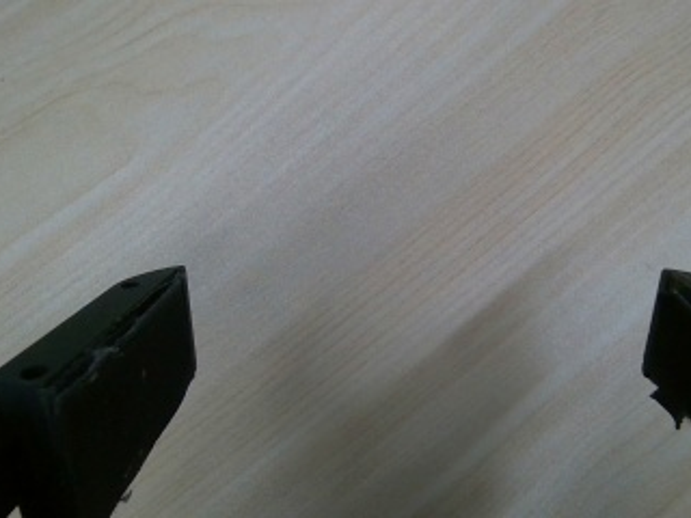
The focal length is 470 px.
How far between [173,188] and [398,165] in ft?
0.215

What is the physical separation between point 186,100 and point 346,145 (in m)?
0.050

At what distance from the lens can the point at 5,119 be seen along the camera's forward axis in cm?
14.4

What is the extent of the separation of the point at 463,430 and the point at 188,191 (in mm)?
102

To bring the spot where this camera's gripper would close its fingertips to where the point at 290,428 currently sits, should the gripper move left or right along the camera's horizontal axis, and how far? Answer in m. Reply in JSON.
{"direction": "left", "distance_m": 0.032}

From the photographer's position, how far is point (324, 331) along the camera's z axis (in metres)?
0.130

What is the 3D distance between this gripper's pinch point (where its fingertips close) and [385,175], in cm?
3.9

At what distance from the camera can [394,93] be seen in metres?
0.140

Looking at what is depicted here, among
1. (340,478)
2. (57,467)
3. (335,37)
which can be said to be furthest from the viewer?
(335,37)

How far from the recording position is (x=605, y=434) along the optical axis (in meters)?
0.122

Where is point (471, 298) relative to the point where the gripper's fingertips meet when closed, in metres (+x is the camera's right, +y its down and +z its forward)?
(0.018, 0.005, 0.017)

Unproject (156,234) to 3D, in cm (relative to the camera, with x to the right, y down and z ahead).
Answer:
(-5.3, -0.7, 13.6)

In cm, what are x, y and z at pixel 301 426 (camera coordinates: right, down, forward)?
(-1.2, 4.5, 12.6)

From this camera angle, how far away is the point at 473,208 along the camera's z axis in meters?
0.133

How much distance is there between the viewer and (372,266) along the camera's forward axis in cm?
13.2

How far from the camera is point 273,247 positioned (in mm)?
134

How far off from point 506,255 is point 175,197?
0.315 feet

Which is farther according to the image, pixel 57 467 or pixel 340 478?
pixel 340 478

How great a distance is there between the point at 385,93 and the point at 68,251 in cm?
10.2

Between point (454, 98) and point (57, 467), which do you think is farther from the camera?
point (454, 98)

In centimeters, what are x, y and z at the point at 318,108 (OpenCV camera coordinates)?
(-0.8, -4.5, 14.0)

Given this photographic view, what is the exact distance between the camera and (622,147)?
0.134 meters

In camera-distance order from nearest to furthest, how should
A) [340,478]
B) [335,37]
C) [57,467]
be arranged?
[57,467] < [340,478] < [335,37]

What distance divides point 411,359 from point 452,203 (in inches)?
1.80

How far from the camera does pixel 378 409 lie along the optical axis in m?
0.126

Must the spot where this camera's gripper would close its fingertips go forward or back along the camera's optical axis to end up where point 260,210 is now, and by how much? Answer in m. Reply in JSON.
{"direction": "forward", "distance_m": 0.024}

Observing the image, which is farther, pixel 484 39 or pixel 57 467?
pixel 484 39
